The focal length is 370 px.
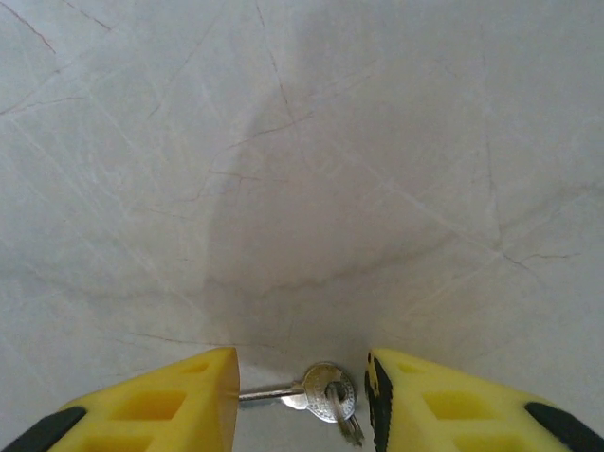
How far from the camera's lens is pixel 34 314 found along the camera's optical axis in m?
0.110

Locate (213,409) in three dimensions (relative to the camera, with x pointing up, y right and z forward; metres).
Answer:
(-0.036, -0.017, 0.071)

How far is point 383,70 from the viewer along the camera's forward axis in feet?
0.260

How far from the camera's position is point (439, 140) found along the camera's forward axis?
0.080m

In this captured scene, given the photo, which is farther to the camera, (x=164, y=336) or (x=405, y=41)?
(x=164, y=336)

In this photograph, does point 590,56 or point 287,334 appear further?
point 287,334

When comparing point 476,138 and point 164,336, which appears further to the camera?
point 164,336

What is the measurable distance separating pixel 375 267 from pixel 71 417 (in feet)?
0.215

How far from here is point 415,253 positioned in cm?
8.5

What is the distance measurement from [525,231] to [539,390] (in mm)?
38

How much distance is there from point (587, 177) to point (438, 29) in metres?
0.043

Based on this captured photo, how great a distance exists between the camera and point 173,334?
0.333 ft

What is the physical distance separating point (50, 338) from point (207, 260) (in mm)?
59

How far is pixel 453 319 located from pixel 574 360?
0.027 metres

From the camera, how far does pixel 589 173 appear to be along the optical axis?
0.248ft

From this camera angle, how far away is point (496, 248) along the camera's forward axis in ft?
0.268

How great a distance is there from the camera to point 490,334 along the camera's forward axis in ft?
0.281

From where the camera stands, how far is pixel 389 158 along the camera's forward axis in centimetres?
8.2

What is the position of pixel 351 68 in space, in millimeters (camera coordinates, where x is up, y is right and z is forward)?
(34, 11, 80)

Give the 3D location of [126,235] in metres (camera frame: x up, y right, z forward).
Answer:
(-0.003, -0.047, 0.098)

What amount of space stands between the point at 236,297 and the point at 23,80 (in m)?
0.080
